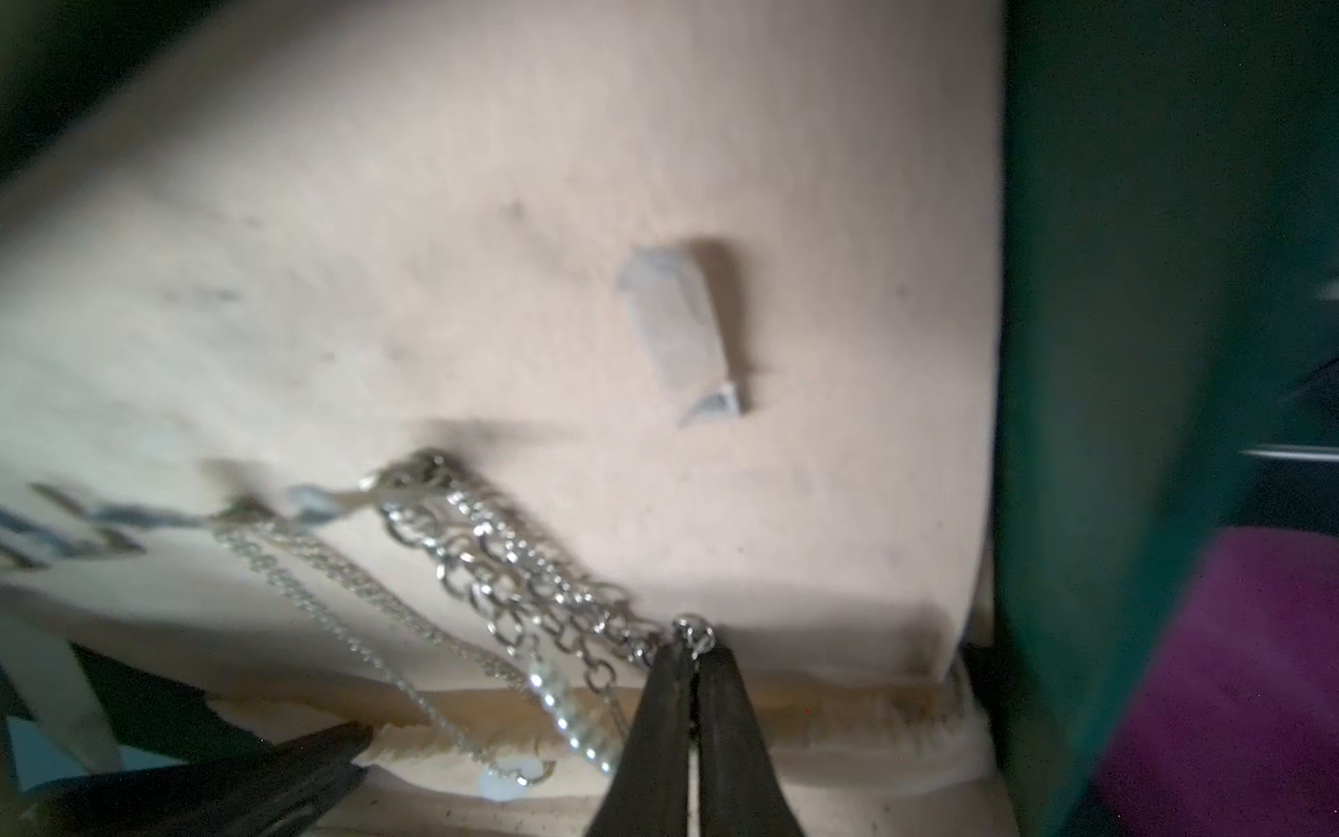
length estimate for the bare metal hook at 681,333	21 millimeters
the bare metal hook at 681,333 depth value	51 millimeters
